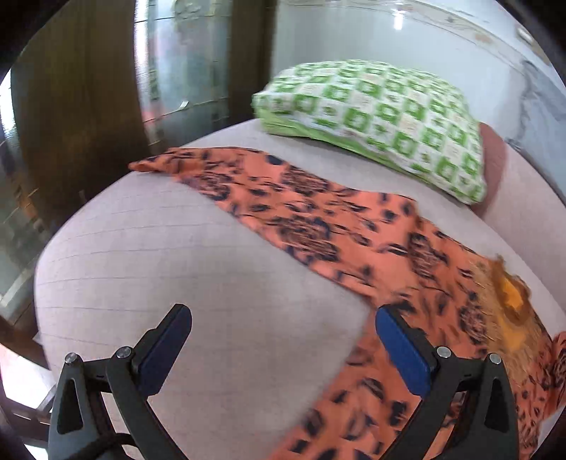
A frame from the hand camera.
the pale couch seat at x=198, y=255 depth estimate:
20.9 cm
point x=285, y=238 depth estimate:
22.9 cm
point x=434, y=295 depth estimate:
18.9 cm
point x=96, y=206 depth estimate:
24.6 cm
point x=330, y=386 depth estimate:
13.6 cm
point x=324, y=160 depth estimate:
36.0 cm
